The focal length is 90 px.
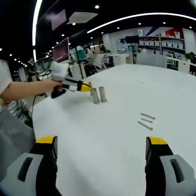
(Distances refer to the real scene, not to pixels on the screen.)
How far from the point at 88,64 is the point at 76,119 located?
92.80 inches

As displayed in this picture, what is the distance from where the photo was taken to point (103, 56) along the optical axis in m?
2.23

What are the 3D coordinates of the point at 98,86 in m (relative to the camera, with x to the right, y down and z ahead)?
(0.004, -0.074, 0.531)

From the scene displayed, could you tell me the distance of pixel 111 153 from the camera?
0.17 meters

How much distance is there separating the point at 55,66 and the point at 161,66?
1060mm

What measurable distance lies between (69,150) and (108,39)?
21.027 ft

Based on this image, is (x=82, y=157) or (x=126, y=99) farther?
(x=126, y=99)

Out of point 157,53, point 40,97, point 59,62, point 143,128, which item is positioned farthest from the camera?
point 157,53

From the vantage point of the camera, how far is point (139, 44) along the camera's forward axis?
159.27 inches

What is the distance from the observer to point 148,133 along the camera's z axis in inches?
7.33

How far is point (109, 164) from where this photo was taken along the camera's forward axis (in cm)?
14.3

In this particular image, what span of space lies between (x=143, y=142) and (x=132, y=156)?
47 mm

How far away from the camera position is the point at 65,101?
1.455 feet

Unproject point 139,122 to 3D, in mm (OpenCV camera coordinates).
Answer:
(122, 72, 227)

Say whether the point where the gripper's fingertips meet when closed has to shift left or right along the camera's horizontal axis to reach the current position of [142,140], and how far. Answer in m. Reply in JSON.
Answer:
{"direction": "right", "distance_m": 0.104}

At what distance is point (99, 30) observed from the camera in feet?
15.15

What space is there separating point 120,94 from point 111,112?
13.1 cm

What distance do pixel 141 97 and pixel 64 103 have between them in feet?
1.20

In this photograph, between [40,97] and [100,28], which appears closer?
[40,97]

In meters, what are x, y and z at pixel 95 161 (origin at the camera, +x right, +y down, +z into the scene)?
(-0.006, 0.141, 0.155)

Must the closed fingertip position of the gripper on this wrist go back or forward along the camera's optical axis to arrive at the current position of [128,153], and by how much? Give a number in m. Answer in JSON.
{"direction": "forward", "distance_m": 0.032}

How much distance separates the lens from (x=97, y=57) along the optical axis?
7.301ft

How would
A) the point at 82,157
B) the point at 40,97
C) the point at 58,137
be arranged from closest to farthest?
the point at 82,157 → the point at 58,137 → the point at 40,97

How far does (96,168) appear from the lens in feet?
0.46

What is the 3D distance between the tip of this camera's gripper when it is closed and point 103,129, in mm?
114

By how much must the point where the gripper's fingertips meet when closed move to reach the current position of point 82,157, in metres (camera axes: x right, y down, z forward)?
(-0.043, 0.077, 0.043)
